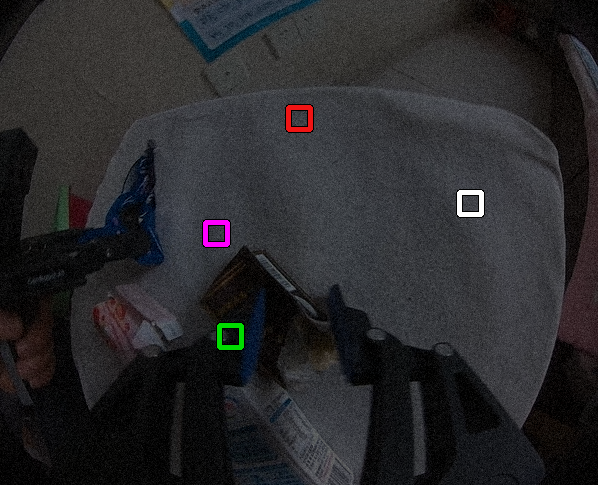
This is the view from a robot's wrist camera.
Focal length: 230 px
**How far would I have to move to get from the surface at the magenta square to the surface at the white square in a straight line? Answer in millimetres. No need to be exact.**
180 mm

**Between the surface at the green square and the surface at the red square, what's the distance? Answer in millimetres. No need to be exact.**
164 mm

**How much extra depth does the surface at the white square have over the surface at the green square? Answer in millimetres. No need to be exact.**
42 mm

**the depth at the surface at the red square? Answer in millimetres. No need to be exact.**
170 mm

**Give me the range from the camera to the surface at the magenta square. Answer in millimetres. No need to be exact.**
165 mm

